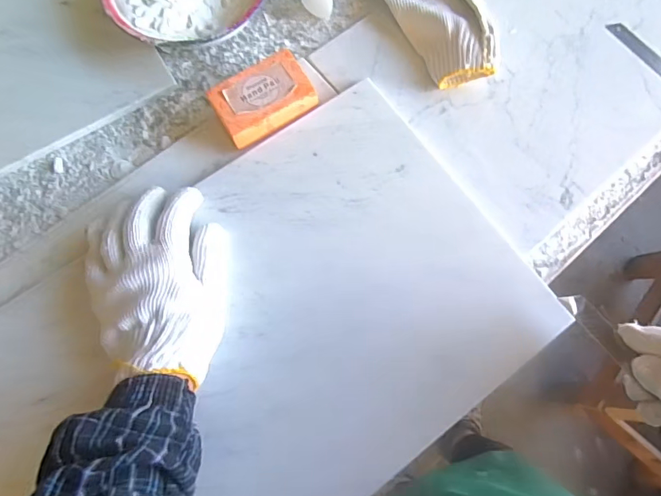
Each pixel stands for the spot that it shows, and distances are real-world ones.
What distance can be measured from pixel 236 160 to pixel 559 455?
40.75 inches

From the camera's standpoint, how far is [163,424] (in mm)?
310

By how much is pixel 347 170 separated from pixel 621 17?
1.170 ft

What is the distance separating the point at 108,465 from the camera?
282mm

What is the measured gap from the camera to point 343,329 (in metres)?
0.396

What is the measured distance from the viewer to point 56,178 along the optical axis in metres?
0.464

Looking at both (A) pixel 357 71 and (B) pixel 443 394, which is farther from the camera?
(A) pixel 357 71

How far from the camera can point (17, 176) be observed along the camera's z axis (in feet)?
1.526

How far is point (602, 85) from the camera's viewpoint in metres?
0.447

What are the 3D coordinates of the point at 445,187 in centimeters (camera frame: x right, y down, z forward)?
(11.0, -5.8, 42.0)

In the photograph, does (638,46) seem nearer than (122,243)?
No

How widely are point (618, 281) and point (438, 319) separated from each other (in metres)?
1.055

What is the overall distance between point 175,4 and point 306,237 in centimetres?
27.5

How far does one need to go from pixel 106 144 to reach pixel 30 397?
0.237 m

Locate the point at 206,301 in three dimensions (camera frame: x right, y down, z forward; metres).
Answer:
(-0.099, 0.042, 0.380)

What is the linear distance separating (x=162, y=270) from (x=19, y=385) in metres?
0.165

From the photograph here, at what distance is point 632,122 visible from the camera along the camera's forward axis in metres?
0.436

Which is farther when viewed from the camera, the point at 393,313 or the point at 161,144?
the point at 161,144

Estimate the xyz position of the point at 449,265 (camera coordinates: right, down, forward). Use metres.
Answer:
(0.108, 0.015, 0.401)

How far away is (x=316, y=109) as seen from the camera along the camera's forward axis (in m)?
0.448

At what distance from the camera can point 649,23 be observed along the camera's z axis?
46.1 cm
